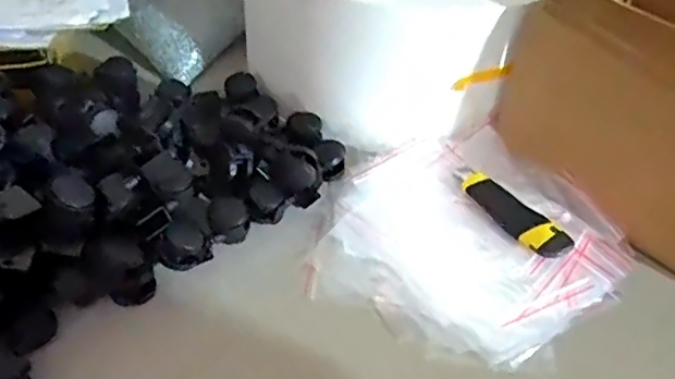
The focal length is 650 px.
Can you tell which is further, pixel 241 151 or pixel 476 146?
pixel 476 146

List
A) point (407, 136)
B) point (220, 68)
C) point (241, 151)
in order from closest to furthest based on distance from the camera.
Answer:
point (241, 151) → point (407, 136) → point (220, 68)

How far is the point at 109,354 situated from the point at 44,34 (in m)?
0.406

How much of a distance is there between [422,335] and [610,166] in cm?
29.0

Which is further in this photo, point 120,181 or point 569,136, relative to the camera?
point 569,136

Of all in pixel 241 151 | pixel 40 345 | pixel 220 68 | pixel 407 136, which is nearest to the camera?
pixel 40 345

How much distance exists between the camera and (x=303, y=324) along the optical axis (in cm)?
64.1

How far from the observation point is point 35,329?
59.4 centimetres

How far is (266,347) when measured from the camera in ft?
1.824

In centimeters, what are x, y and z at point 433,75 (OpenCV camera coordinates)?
(11.0, -13.0, 74.9)

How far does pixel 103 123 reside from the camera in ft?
2.227

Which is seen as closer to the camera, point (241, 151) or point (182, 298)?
point (182, 298)

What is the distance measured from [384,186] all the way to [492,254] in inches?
5.70

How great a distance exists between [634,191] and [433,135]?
230mm

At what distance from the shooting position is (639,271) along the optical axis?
69.0cm

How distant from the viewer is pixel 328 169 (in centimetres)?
77.1

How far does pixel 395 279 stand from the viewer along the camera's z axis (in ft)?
2.178

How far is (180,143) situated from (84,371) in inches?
9.98

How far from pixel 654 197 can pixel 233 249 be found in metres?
0.454

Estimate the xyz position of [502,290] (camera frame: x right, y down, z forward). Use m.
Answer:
(0.167, 0.102, 0.661)

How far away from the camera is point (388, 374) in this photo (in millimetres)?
608

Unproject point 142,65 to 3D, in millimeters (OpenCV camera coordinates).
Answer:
(-273, -172, 914)

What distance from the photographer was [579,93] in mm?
701
